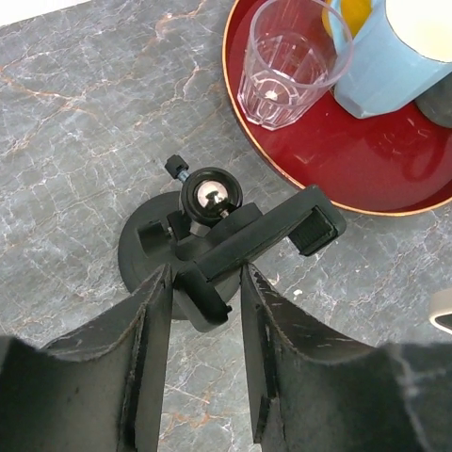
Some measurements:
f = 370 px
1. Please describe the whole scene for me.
Seen from above, two dark gripper fingers point at a black stand with a round base, a shiny metal ball and a long angled bar. It sits on a grey surface with brownish veins. At the upper right, a red tray with a gold-coloured rim holds a clear glass, a light blue mug and something yellow.
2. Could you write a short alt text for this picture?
A gripper reaches toward a black clamp-like stand on a grey marbled surface, beside a red tray of drinkware.
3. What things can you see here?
Black stand with a clamp, clear glass, light blue mug, red tray, dark gripper fingers
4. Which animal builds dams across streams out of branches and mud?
Beavers build dams from branches and mud.
5. Would you say the blue mug seen at (403, 47) is left or right of the gripper?
right
6. Along the approach axis only, how far from the fingertips to the blue mug seen at (403, 47) in centimetres?
19.5 cm
